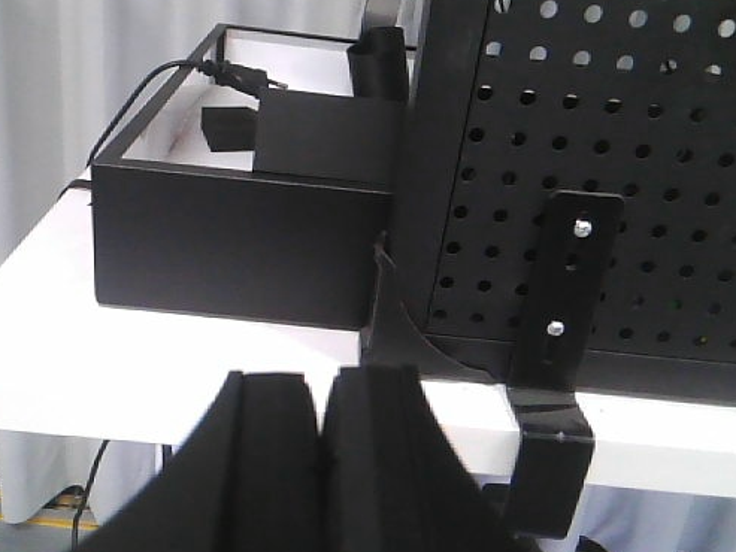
lens-to-black open box @ (235,226) distance - 13 in
the white table @ (26,339) observed depth - 12 in
range the bracket @ (569,311) to the black open box @ (235,226) - 6 in
the spot at pixel (2,302) range from camera - 13 in
the bracket @ (569,311) camera distance - 12 in
camera range gap the spot at pixel (632,394) over the spot at pixel (468,79) - 3 in
distance camera to the spot at pixel (29,82) - 38 in
